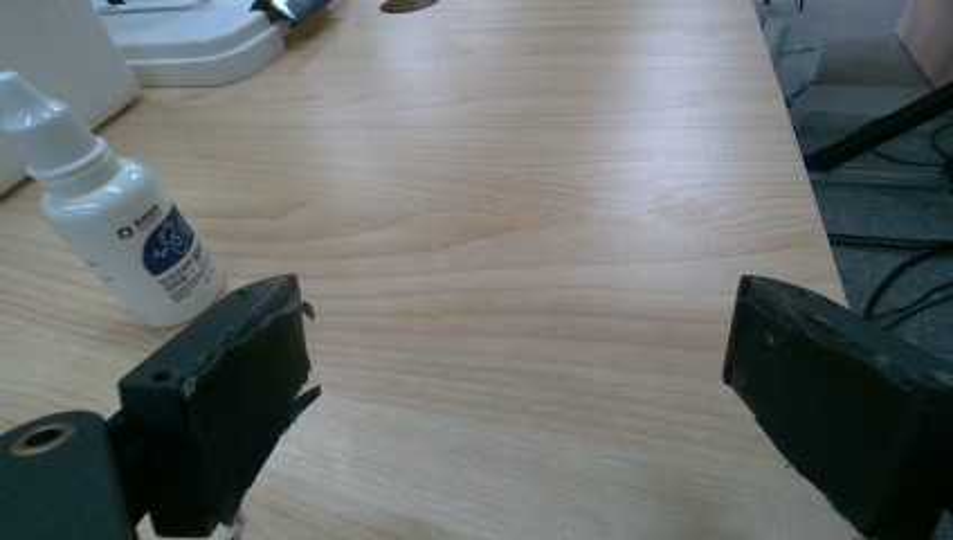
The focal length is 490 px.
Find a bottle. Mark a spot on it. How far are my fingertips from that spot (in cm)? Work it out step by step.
Where the fingertips would meet: at (514, 298), depth ≈ 11.2 cm
Bottle: at (120, 226), depth ≈ 14.0 cm
Forward = object depth - fingertip depth = 14.0 - 11.2 = 2.8 cm
Right of the fingertips ≈ -11.2 cm
Down from the fingertips ≈ -1.9 cm
Total distance = √(forward² + right² + down²) = √(2.8² + (-11.2)² + (-1.9)²) = 11.7 cm
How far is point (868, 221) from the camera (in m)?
1.007
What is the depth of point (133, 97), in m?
0.310
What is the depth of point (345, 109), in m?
0.270
